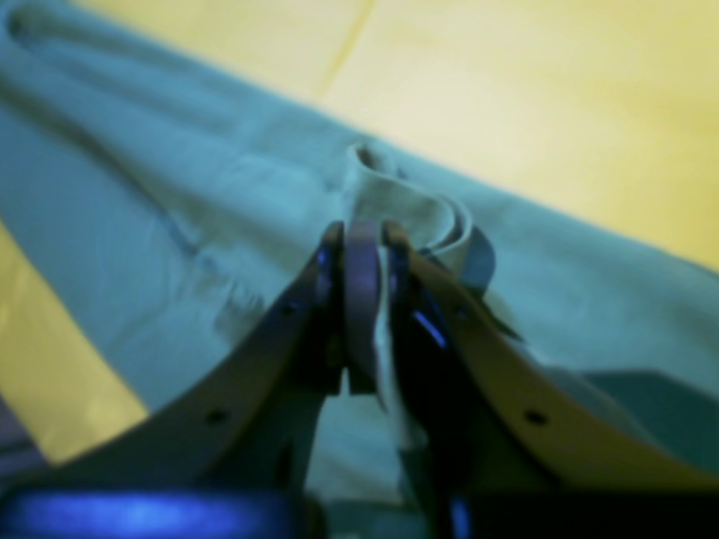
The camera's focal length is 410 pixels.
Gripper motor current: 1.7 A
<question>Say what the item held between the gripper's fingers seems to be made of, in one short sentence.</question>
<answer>It seems to be made of soft fabric.</answer>
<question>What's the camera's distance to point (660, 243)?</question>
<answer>about 148 mm</answer>
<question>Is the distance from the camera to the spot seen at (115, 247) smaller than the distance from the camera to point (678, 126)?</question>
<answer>no</answer>
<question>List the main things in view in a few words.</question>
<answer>Dark gripper, blue-green cloth, yellowish surface</answer>
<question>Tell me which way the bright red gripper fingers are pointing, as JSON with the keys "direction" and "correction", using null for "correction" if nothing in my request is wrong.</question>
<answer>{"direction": "up, away from the bottom edge of the photo", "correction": "The gripper fingers are dark, not bright red."}</answer>
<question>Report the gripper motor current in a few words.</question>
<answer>1.7 A</answer>
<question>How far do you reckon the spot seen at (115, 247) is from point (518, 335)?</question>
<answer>about 201 mm</answer>
